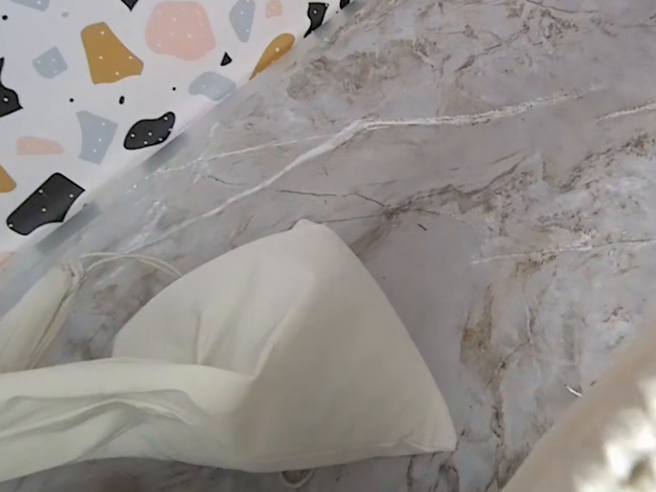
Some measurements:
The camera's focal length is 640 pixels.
Is the spot at pixel (x=121, y=104) out past 400 mm from the camera? (Y/N) Answer: Y.
Which is closer to the camera if you compare the spot at pixel (x=87, y=142) and the spot at pixel (x=10, y=378)? Answer: The spot at pixel (x=10, y=378).
Estimate the camera's range to the spot at pixel (x=43, y=9). Give it in millimeters. Answer: 524 mm.
How far apart, point to point, are the spot at pixel (x=10, y=378) and the spot at pixel (x=23, y=414), in millimeters? Answer: 15 mm.
The spot at pixel (x=87, y=142) and the spot at pixel (x=258, y=51): distance, in millimeters? Answer: 167 mm.
So is the spot at pixel (x=258, y=51) further from the camera than 400 mm, would you say? (Y/N) Answer: Y.
